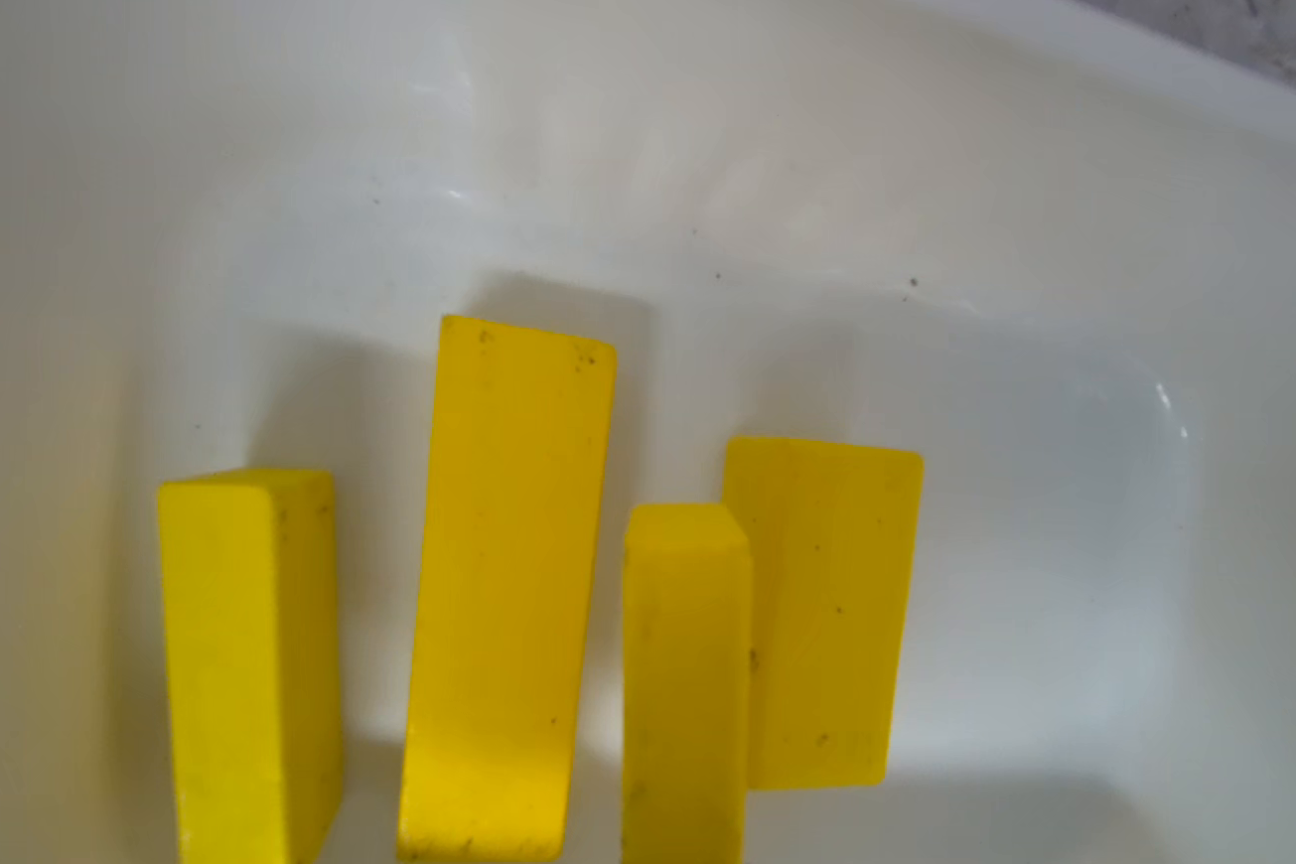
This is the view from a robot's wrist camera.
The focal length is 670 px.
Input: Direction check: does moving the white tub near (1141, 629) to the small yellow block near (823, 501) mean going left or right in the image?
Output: left
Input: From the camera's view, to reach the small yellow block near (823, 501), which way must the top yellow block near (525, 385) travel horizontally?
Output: right
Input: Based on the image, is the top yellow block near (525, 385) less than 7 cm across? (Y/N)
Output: Y
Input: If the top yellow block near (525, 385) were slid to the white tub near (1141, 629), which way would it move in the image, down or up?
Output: down
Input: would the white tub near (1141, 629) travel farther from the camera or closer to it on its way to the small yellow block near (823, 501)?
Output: closer
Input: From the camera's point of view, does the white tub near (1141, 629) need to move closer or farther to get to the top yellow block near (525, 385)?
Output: closer
